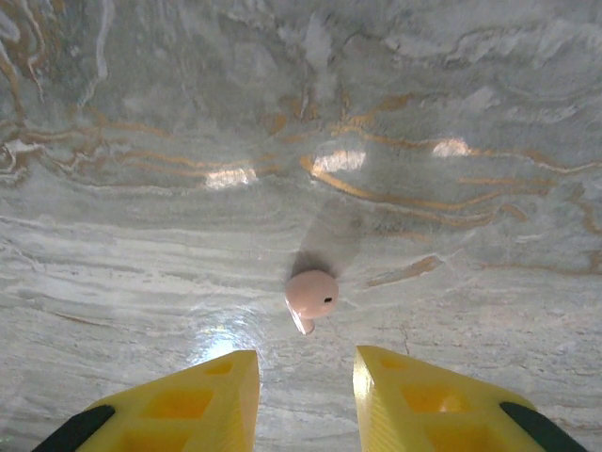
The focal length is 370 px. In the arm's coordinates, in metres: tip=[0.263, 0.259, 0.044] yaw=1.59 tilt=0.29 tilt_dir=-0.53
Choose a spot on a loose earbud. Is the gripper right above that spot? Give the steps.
Loose earbud: at (311, 294)
Where the gripper would land: (318, 286)
Gap right in the picture ~ -0.002 m
Gap up in the picture ~ -0.003 m
Picture right, in the arm's axes = (cos(yaw), sin(yaw)) = (cos(1.59), sin(1.59)) = (-0.019, 1.000)
Picture up, in the arm's axes = (-sin(yaw), cos(yaw)) = (-1.000, -0.019)
Move = gap right * picture right + gap up * picture up = -0.002 * (-0.019, 1.000) + (-0.003) * (-1.000, -0.019) = (0.003, -0.002) m
Goal = tip + move = (0.263, 0.259) + (0.003, -0.002) = (0.266, 0.257) m
Distance to move = sqrt(0.003**2 + (-0.002)**2) = 0.004 m
Lined up (within 0.02 m)? 0.004 < 0.02, so yes
